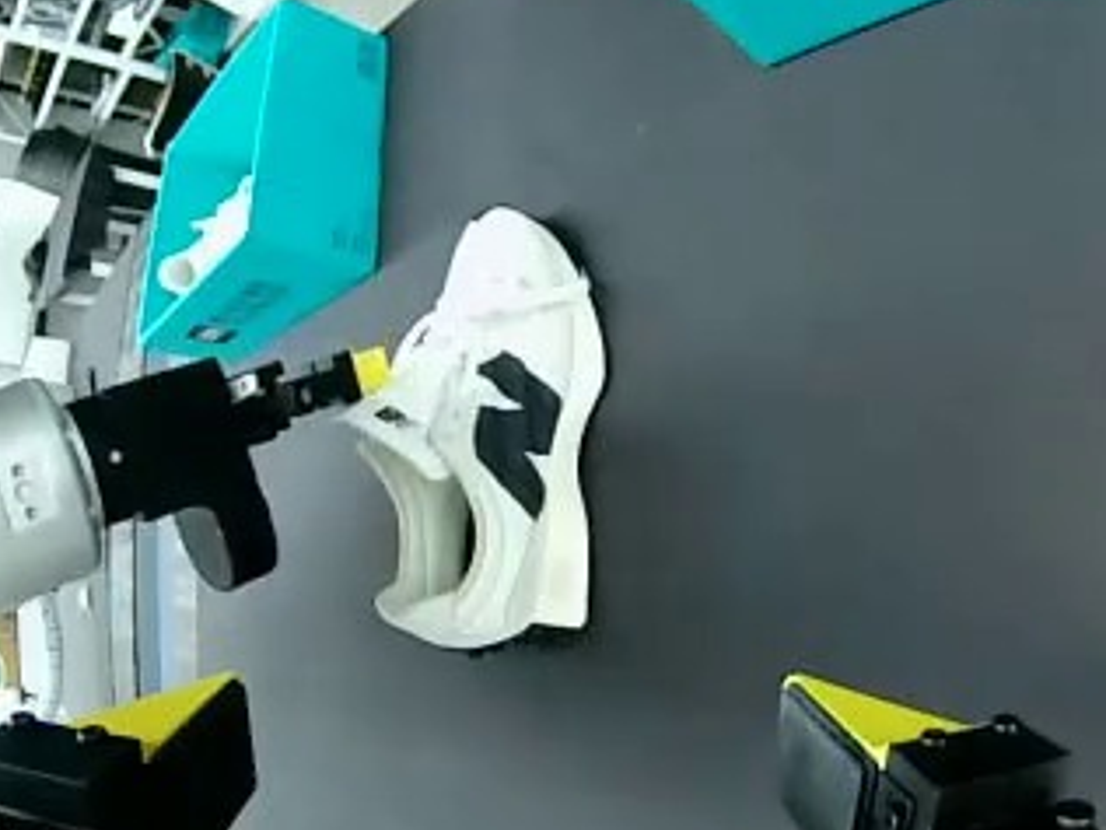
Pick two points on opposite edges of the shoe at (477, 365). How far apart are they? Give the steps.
Real span ≈ 28.1 cm
Edge pixels: (459, 647), (488, 213)
Span in pixels = √((488 − 459)² + (647 − 213)²) = 435 px
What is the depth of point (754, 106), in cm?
39.8
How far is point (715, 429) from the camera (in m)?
0.40
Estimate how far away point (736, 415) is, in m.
0.39
